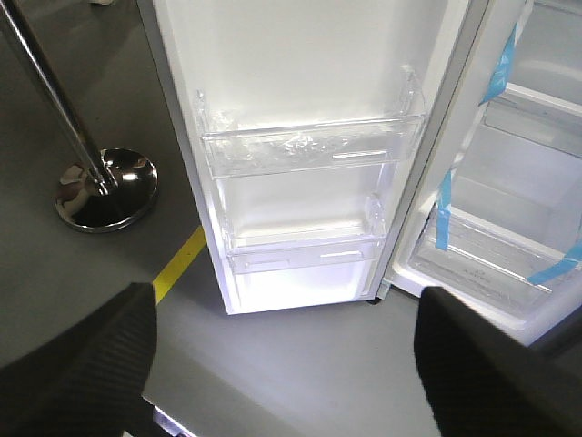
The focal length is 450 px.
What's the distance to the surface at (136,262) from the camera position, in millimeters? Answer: Its depth is about 1283 millimeters.
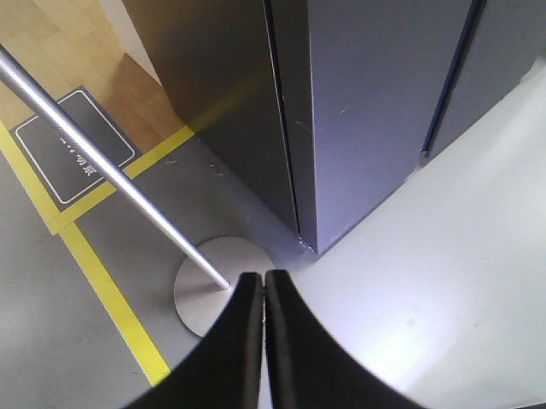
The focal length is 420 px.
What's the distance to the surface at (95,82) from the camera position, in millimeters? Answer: Its depth is about 1547 millimeters.
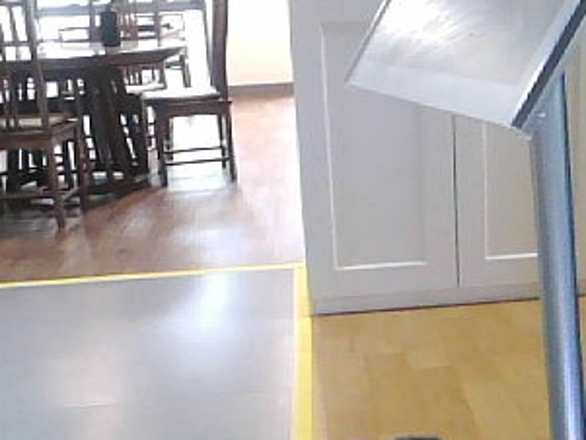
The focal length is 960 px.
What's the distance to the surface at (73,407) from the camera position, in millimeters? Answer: Its depth is about 2426 millimeters.
